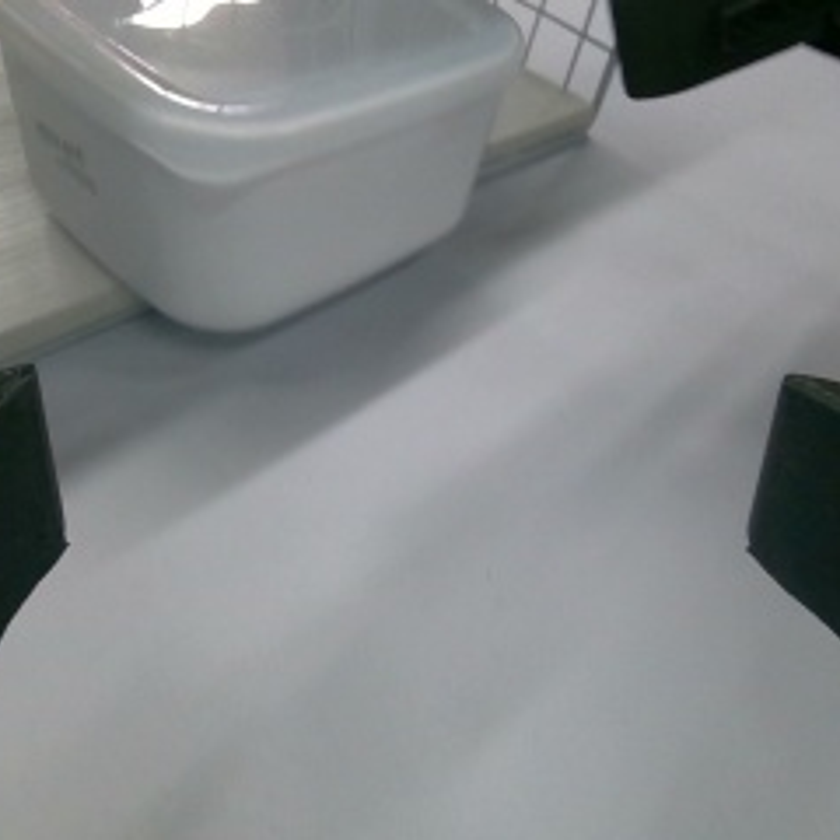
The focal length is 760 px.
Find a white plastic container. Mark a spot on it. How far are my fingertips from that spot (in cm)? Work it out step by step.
Where the fingertips would meet: at (421, 433), depth ≈ 11.2 cm
White plastic container: at (257, 131), depth ≈ 16.3 cm
Ahead = object depth - fingertip depth = 16.3 - 11.2 = 5.1 cm
Right of the fingertips ≈ -3.1 cm
Down from the fingertips ≈ -6.4 cm
Total distance = sqrt(ahead^2 + right^2 + down^2) = sqrt(5.1^2 + (-3.1)^2 + (-6.4)^2) = 8.8 cm
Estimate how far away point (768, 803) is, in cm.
15.9
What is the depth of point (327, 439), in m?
0.21
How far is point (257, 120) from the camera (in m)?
0.16
